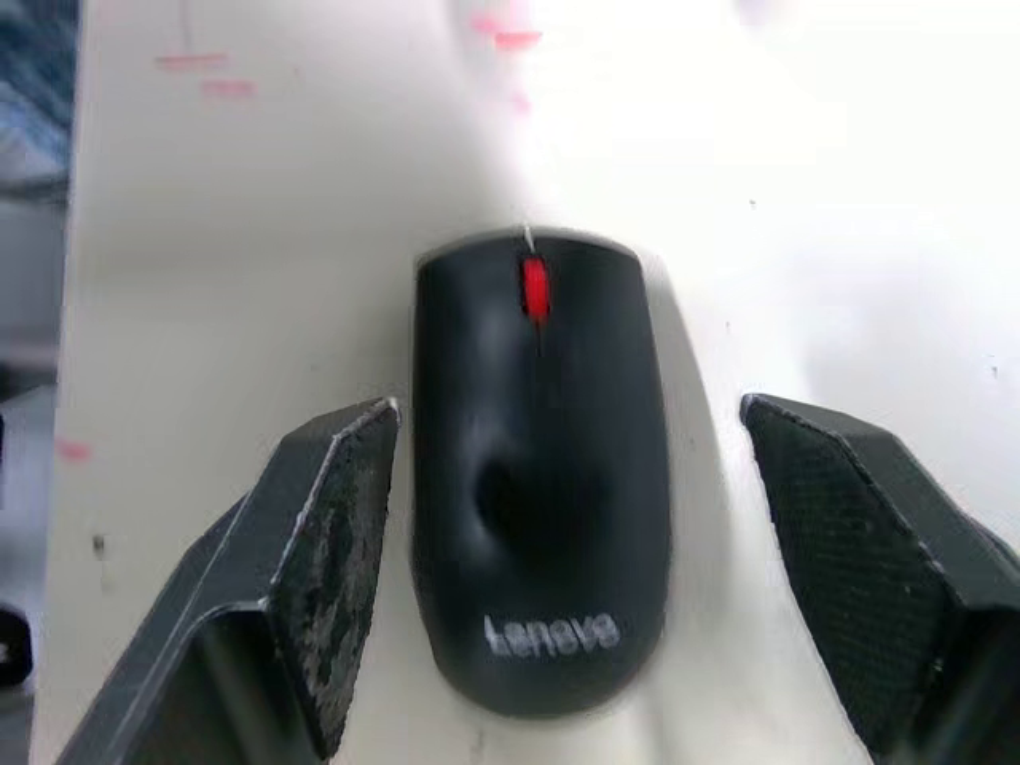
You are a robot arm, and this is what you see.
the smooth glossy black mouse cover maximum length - 105 millimetres
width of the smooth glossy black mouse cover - 59 millimetres
